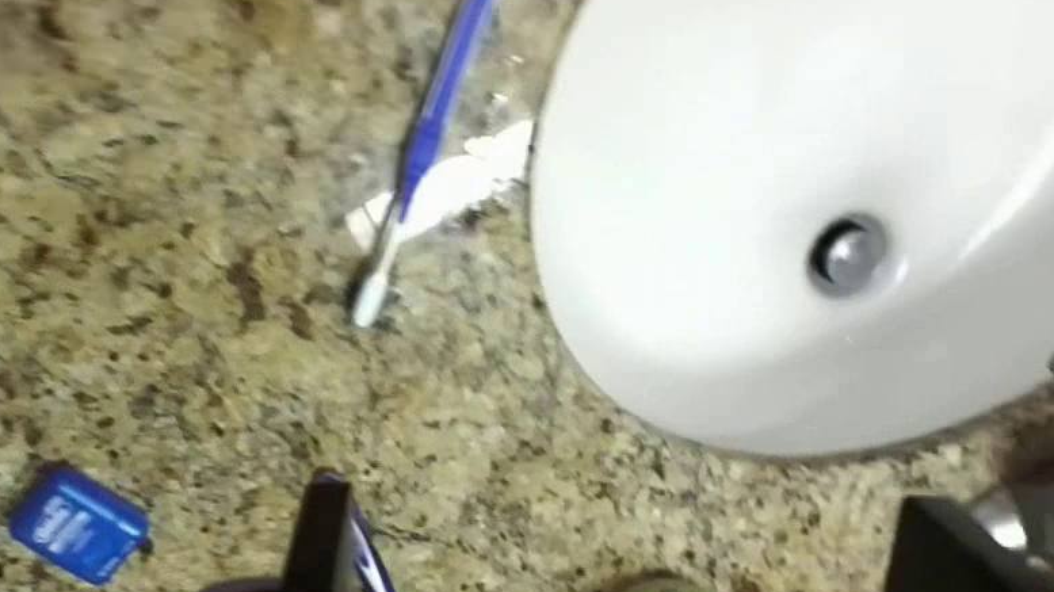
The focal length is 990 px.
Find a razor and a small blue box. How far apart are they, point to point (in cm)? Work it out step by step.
Razor: pixel (375, 576), depth ≈ 50.3 cm
Small blue box: pixel (79, 524), depth ≈ 45.2 cm
Difference across the image ≈ 13.5 cm
Depth difference = 50.3 - 45.2 = 5.1 cm
Straight-line distance = √(difference across the image² + depth difference²) = √(13.5² + 5.1²) = 14.4 cm
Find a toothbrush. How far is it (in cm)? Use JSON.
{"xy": [449, 87], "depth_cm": 41.1}
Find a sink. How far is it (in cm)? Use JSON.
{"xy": [733, 188], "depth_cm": 46.8}
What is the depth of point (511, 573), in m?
0.53
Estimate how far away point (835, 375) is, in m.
0.53
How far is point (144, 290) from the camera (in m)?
0.43
